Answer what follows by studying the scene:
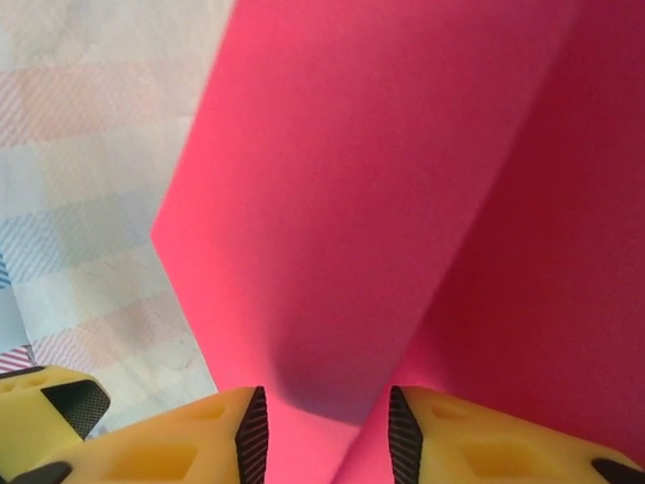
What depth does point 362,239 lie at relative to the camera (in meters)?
0.093

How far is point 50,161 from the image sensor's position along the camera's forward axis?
27.6cm

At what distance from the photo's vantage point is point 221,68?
108mm

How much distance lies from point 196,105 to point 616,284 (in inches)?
4.50

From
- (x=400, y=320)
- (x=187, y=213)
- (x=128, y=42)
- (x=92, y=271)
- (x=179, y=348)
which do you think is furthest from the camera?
(x=92, y=271)

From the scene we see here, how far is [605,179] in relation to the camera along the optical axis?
0.216 feet

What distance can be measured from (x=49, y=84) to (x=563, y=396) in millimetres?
258

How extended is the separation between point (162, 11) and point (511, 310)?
0.406 ft

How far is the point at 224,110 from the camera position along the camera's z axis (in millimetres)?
110

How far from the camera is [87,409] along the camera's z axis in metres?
0.207

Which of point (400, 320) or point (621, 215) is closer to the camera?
point (621, 215)

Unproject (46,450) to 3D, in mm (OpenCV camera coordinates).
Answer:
(-119, 90, 207)

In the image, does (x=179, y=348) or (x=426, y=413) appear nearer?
(x=426, y=413)

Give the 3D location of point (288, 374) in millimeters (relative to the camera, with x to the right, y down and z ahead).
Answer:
(-8, 32, 116)

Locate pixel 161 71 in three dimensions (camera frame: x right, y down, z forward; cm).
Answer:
(-5.0, -5.3, 14.7)

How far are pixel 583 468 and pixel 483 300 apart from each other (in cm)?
3.0

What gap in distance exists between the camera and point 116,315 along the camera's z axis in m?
0.267

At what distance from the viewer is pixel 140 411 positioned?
29.0 centimetres

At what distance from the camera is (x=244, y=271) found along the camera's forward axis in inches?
4.67

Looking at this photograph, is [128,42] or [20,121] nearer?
[128,42]

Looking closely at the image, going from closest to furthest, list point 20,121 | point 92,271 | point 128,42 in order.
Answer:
point 128,42, point 92,271, point 20,121

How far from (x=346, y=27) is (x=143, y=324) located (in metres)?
0.195

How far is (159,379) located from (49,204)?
0.482 ft
